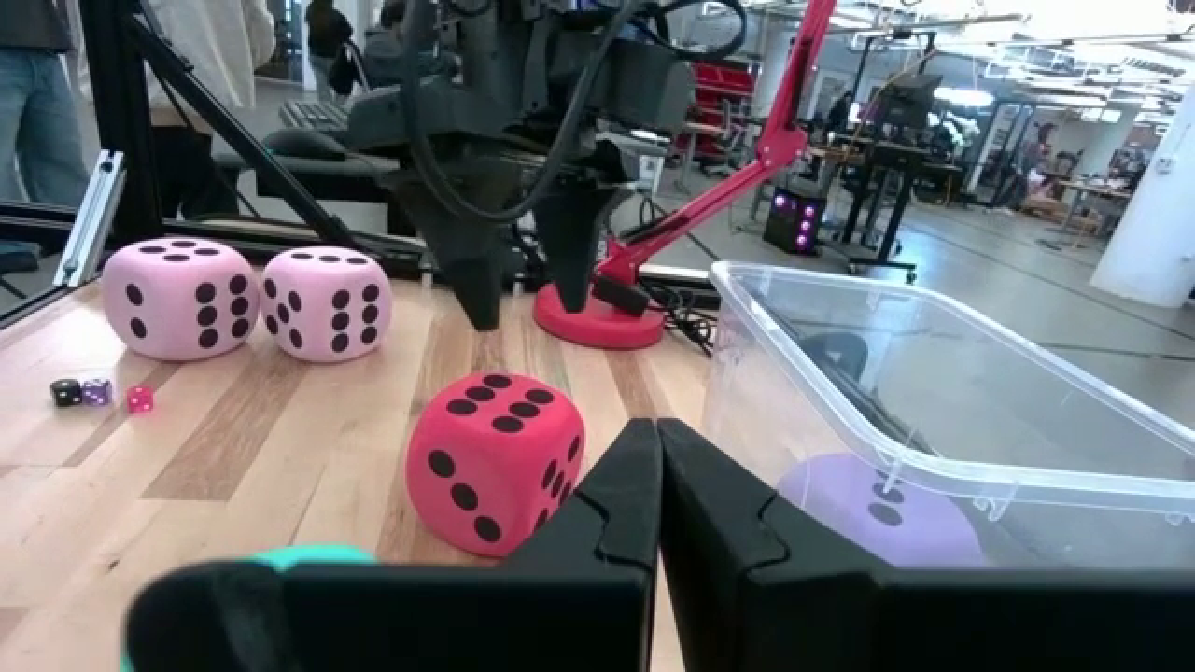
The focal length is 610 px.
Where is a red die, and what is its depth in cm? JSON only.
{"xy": [495, 448], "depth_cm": 30.8}
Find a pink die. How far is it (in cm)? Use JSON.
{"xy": [180, 288], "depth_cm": 44.7}
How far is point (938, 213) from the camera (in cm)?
589.2
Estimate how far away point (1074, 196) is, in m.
5.39
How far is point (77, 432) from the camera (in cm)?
38.4
